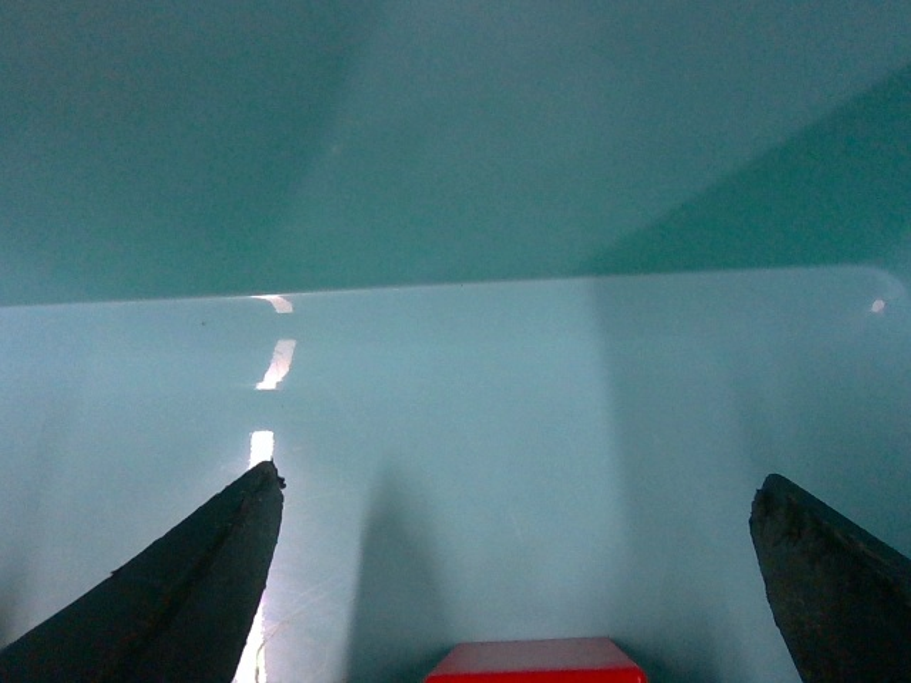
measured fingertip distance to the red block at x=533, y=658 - 0.03 m.
